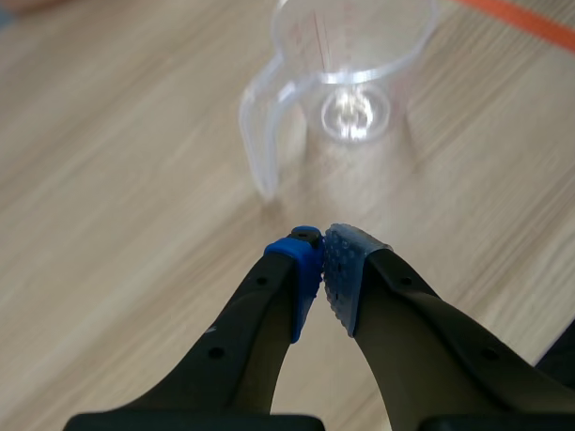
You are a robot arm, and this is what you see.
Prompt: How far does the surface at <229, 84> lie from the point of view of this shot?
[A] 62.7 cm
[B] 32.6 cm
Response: B

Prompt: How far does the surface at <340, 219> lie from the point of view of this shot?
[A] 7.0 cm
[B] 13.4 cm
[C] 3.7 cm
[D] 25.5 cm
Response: D

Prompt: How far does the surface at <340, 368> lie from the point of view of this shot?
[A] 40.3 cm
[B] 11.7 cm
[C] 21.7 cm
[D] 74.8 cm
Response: C

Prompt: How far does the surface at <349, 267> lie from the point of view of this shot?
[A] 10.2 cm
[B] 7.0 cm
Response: A

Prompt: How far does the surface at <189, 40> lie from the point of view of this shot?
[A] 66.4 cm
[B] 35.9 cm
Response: B

